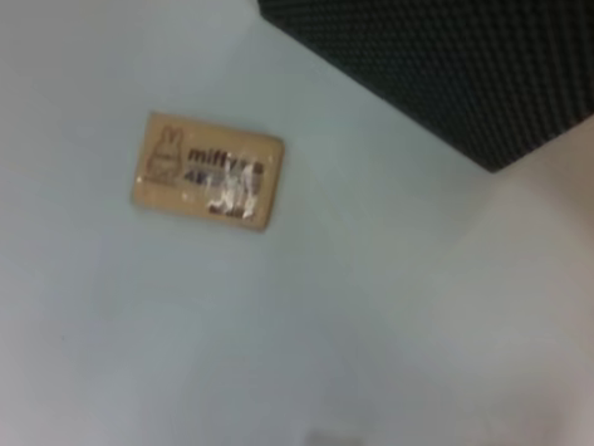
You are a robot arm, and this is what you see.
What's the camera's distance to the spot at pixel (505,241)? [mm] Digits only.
184

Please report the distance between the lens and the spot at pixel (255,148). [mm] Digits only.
174

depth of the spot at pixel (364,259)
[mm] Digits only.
184

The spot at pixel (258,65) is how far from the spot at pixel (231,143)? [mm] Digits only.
25

